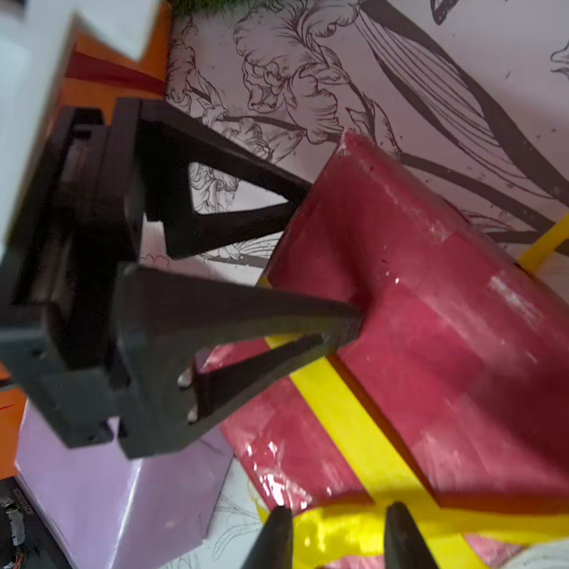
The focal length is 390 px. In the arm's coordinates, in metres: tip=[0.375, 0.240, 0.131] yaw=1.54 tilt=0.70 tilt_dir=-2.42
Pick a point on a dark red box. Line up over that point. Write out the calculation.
Dark red box: at (482, 340)
Where the gripper would land: (402, 469)
Offset right in the image ~ 0.027 m
Offset up in the image ~ 0.042 m
Image right, in the arm's axes = (cos(yaw), sin(yaw)) = (cos(1.54), sin(1.54)) = (0.031, 1.000)
Image up, in the arm's axes = (-sin(yaw), cos(yaw)) = (-1.000, 0.031)
Move = offset right * image right + offset up * image up = 0.027 * (0.031, 1.000) + 0.042 * (-1.000, 0.031) = (-0.041, 0.028) m
Target = tip + move = (0.375, 0.240) + (-0.041, 0.028) = (0.334, 0.268) m
Length of the move = sqrt((-0.041)**2 + 0.028**2) = 0.050 m
Lined up to begin with (within 0.02 m)? 0.050 >= 0.02, so no
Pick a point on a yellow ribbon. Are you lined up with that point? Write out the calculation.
Yellow ribbon: at (350, 412)
Where the gripper would land: (402, 469)
Offset right in the image ~ -0.019 m
Offset up in the image ~ 0.015 m
Image right, in the arm's axes = (cos(yaw), sin(yaw)) = (cos(1.54), sin(1.54)) = (0.031, 1.000)
Image up, in the arm's axes = (-sin(yaw), cos(yaw)) = (-1.000, 0.031)
Move = offset right * image right + offset up * image up = -0.019 * (0.031, 1.000) + 0.015 * (-1.000, 0.031) = (-0.016, -0.019) m
Target = tip + move = (0.375, 0.240) + (-0.016, -0.019) = (0.359, 0.221) m
Length of the move = sqrt((-0.016)**2 + (-0.019)**2) = 0.025 m
Lined up (within 0.02 m)? 0.025 >= 0.02, so no
